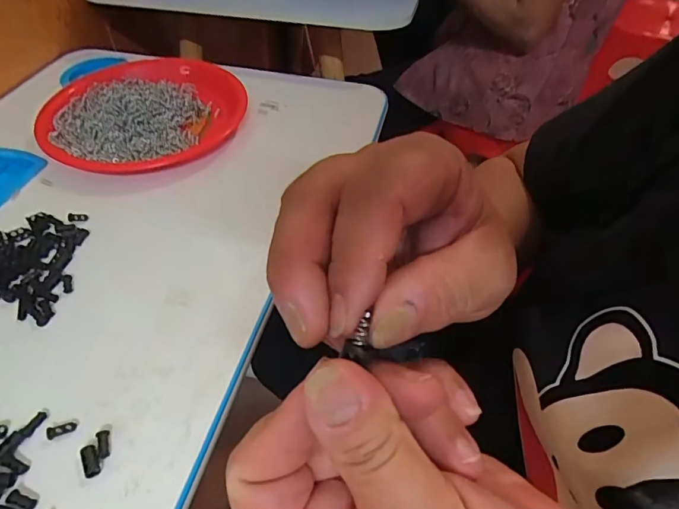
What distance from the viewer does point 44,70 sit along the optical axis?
623mm

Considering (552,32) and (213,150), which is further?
(552,32)

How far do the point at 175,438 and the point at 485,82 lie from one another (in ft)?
2.735

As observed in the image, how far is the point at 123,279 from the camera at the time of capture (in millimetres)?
381

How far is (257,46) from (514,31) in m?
0.451

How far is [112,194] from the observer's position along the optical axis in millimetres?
442

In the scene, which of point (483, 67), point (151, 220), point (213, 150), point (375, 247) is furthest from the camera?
point (483, 67)

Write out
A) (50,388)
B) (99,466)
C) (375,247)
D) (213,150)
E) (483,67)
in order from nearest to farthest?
1. (375,247)
2. (99,466)
3. (50,388)
4. (213,150)
5. (483,67)

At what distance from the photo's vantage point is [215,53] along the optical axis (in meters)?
0.733

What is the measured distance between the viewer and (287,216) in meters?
0.135

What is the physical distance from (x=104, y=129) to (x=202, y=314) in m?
0.288

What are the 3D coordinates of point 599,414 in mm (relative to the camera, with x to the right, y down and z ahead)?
(131, 80, 225)

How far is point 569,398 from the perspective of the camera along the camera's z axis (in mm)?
240

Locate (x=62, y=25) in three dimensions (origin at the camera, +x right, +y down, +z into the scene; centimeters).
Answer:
(-40.9, -33.8, 66.0)

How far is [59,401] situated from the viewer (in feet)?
1.013

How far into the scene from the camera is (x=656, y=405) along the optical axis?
0.206 m

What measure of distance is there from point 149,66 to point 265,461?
2.010 feet

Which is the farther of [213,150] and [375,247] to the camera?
[213,150]

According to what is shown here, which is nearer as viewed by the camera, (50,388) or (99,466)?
(99,466)

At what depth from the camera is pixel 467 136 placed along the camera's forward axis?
0.946m

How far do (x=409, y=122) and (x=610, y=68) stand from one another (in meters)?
1.454

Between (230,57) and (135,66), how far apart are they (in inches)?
7.01

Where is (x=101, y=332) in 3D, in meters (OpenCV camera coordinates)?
(-0.185, 0.061, 0.347)
